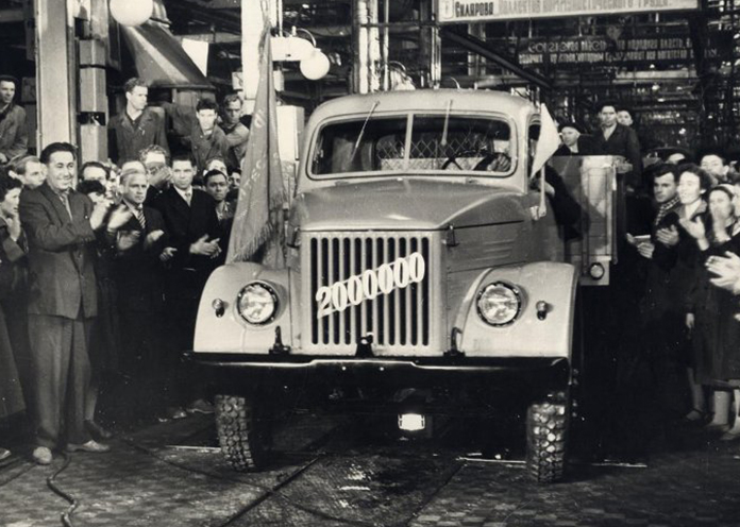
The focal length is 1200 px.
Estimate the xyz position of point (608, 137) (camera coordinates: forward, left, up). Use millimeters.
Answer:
(11911, -2370, 1251)

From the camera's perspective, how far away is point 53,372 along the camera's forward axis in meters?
7.45

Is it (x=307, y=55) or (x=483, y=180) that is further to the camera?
(x=307, y=55)

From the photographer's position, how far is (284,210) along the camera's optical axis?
827cm

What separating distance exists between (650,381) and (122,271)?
162 inches

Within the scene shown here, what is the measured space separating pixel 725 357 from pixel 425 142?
2355 millimetres

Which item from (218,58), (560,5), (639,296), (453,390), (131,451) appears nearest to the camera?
(453,390)

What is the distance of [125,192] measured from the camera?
27.1 ft

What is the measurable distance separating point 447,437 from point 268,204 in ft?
6.50

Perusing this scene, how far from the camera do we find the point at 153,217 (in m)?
8.38

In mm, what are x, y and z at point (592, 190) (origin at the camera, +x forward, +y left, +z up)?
(8542, -1585, 518)

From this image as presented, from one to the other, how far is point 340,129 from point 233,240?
3.40 feet

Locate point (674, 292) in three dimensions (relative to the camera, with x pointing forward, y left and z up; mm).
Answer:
(8251, -2095, -201)

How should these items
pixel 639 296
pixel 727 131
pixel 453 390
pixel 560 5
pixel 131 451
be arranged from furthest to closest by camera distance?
pixel 727 131 → pixel 560 5 → pixel 639 296 → pixel 131 451 → pixel 453 390

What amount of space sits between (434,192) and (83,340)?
2426 mm

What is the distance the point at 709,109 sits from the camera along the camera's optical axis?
1626 centimetres

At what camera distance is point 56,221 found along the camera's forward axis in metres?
7.36

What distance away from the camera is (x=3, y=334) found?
23.4 ft

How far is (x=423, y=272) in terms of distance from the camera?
257 inches

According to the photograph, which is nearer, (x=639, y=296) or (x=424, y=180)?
(x=424, y=180)

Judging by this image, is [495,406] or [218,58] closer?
[495,406]

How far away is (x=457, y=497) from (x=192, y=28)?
14968 mm

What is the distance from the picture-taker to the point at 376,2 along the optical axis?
1509 centimetres
